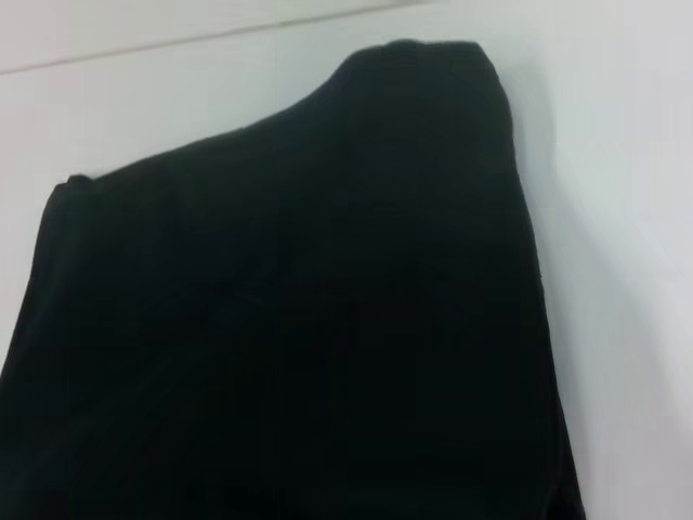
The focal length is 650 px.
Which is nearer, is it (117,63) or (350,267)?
(350,267)

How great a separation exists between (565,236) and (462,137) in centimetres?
6.4

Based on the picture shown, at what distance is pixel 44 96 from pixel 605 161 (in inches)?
14.18

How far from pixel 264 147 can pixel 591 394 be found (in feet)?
0.638

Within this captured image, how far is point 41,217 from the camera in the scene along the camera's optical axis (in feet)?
1.247

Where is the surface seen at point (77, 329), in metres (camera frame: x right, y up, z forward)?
(-0.135, -0.034, 0.325)

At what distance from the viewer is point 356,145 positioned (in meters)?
0.313

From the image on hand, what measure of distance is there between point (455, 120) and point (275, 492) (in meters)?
0.178

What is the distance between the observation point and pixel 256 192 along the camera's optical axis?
322mm

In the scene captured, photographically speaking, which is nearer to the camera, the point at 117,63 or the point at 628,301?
the point at 628,301

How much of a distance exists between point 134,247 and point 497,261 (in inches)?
7.16

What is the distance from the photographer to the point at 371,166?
0.306 meters

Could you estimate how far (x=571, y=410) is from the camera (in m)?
0.246

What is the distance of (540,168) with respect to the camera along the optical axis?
0.282 meters

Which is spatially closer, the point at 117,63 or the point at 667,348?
the point at 667,348

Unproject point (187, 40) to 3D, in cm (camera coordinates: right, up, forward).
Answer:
(-10.1, 13.5, 40.5)

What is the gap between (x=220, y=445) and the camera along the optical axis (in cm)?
27.5

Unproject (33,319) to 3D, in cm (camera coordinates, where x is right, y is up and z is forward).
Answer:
(-16.8, -3.0, 34.7)

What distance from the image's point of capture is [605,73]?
28.6cm

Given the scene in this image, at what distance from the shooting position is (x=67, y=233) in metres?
0.356

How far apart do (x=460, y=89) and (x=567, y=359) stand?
0.131m
